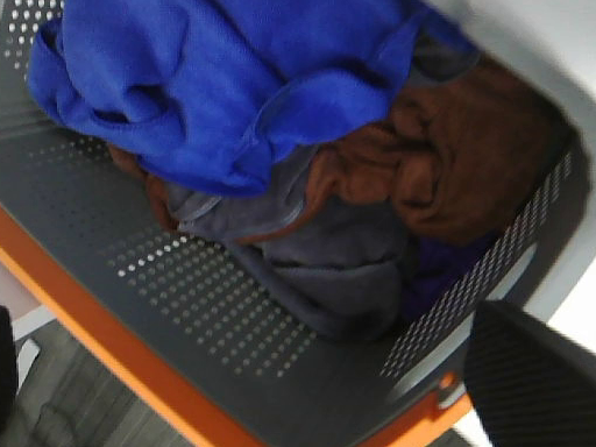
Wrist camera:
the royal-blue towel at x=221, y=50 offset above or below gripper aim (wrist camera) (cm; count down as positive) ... -2.6
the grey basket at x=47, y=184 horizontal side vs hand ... left
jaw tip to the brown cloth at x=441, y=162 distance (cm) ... 30.0
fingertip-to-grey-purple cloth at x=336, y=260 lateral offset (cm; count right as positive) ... +7.2
